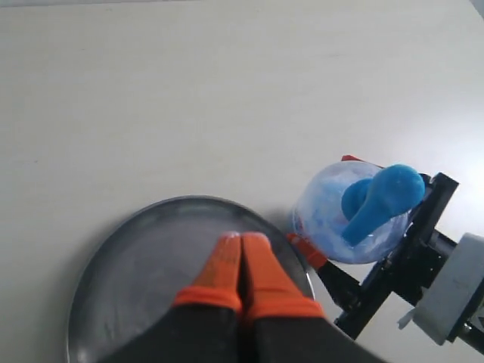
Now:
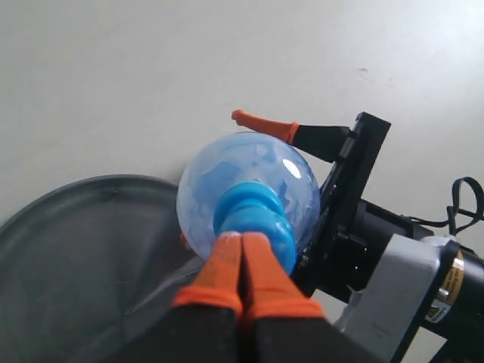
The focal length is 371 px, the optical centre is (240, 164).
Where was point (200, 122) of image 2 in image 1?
[288, 183]
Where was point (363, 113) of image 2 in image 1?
[439, 173]
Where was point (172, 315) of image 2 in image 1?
on the gripper
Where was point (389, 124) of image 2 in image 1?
[458, 183]
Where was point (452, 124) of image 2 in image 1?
out of view
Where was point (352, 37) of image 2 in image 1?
[409, 154]
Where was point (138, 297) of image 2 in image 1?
hidden
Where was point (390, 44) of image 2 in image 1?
[439, 167]
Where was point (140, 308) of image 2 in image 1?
hidden
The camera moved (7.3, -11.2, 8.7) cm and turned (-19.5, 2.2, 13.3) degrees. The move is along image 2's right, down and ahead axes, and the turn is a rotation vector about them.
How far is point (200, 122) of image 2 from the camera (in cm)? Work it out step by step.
Match in image 1: (288, 183)
Lens distortion: small
Without the rotation = (288, 183) rotated by (19.5, -2.2, -13.3) degrees = (264, 44)
Parallax in y = 44 − 122 = -78 px
Pixels from centre = 44 − 164 = -120 px
Depth = (focal length × move down − pixels from centre × move ahead) / parallax = (371 × (-11.2) − (-120) × 8.7) / (-78) = (-4155.2 − (-1044)) / (-78) = -3111.2 / (-78) = 39.9 cm
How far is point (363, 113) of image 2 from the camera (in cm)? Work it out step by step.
Match in image 1: (439, 173)
Lens distortion: small
Without the rotation = (439, 173) rotated by (19.5, -2.2, -13.3) degrees = (416, -3)
Parallax in y = -3 − 113 = -116 px
Pixels from centre = -3 − 164 = -167 px
Depth = (focal length × move down − pixels from centre × move ahead) / parallax = (371 × (-11.2) − (-167) × 8.7) / (-116) = (-4155.2 − (-1452.9)) / (-116) = -2702.3 / (-116) = 23.3 cm
